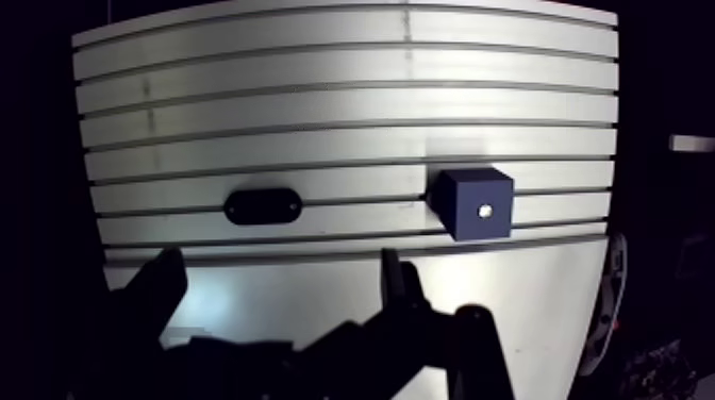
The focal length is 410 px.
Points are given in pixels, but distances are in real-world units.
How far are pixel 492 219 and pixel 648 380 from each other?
2154mm

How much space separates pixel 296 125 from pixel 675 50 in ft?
6.258

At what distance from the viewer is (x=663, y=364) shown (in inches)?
67.56

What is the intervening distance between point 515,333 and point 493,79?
0.396 metres

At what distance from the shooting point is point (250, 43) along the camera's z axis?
1.533 feet

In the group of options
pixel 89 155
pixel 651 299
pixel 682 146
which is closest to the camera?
pixel 89 155

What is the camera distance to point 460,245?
565 millimetres

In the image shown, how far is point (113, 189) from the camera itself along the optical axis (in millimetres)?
516

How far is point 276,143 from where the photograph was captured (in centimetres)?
50.9

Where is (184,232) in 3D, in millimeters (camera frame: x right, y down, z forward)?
(-237, 30, 539)

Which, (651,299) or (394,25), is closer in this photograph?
(394,25)

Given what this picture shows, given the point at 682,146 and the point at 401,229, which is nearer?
the point at 401,229

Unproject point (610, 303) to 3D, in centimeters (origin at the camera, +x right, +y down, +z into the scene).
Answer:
(44.0, 15.9, 58.5)

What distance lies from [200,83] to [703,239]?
252.2cm

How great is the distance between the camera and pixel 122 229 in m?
0.535

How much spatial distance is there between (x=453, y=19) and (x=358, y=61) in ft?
0.447

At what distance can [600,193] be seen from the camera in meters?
0.549

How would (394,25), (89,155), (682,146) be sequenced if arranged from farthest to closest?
(682,146) > (89,155) > (394,25)

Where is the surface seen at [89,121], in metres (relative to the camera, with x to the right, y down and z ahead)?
(-0.377, -0.128, 0.485)

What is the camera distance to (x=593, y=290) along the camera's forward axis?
0.588 metres

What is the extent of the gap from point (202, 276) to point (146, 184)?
0.501ft

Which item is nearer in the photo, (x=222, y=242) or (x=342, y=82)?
(x=342, y=82)

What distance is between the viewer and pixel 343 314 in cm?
57.7
